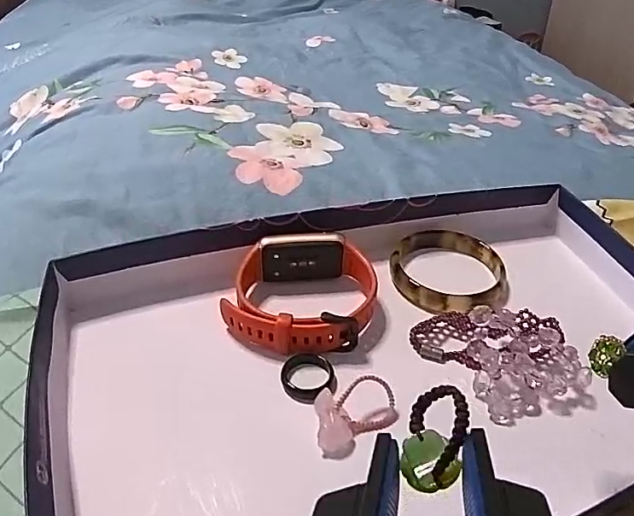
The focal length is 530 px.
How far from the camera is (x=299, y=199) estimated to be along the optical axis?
1.523 ft

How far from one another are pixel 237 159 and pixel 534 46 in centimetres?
246.3

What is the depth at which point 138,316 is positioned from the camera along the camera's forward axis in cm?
24.6

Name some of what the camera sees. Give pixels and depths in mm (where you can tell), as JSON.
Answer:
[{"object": "orange watch", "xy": [299, 293], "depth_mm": 260}, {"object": "black ring", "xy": [309, 374]}, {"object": "pink ring", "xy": [350, 413]}, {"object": "shallow navy tray", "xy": [40, 361], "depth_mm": 188}, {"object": "tortoiseshell bangle", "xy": [448, 272]}]

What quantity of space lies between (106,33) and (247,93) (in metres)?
0.426

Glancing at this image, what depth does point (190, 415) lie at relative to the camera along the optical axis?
0.201m

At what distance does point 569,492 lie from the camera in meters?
0.168

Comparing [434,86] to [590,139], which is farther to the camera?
[434,86]

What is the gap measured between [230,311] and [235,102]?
17.84 inches

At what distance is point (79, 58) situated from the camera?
777mm

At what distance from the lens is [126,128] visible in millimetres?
525

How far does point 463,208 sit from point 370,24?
103.1 centimetres

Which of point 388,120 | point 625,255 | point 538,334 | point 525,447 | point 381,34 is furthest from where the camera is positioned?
point 381,34

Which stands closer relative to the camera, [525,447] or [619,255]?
[525,447]

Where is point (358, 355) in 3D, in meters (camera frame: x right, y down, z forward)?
(0.018, 0.043, 0.227)

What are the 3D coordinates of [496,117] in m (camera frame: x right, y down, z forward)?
(0.263, -0.218, 0.746)

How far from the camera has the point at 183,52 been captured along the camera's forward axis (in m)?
0.798

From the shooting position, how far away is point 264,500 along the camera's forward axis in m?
0.171
